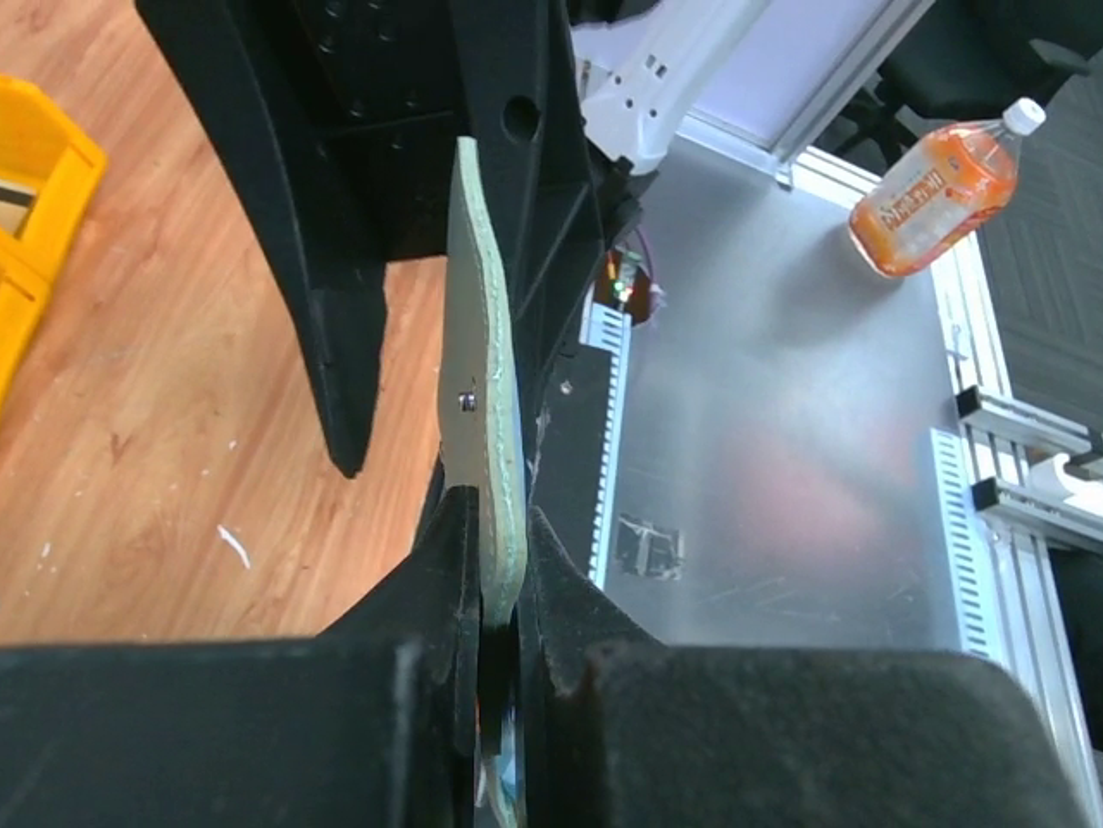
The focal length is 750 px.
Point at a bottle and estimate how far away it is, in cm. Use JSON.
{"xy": [948, 185], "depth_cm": 73.4}
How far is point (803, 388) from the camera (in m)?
0.71
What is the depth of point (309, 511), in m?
0.50
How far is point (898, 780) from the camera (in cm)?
3.1
